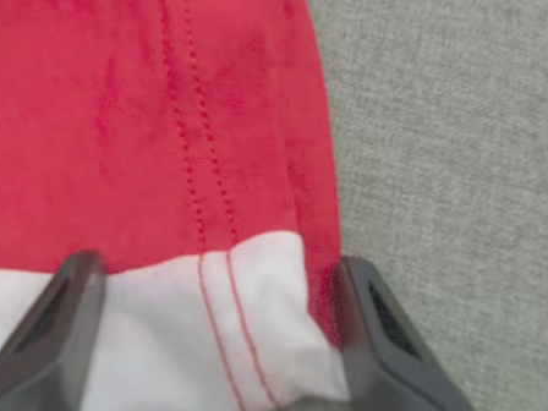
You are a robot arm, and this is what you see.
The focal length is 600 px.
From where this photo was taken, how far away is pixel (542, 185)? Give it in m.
0.115
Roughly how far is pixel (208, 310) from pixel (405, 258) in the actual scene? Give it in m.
0.035
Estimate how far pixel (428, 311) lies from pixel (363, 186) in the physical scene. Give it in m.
0.024
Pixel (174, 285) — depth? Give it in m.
0.093
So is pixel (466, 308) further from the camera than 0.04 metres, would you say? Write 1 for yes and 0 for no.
1
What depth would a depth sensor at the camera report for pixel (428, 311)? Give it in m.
0.101
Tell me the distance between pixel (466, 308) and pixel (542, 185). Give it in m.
0.030
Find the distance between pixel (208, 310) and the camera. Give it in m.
0.092
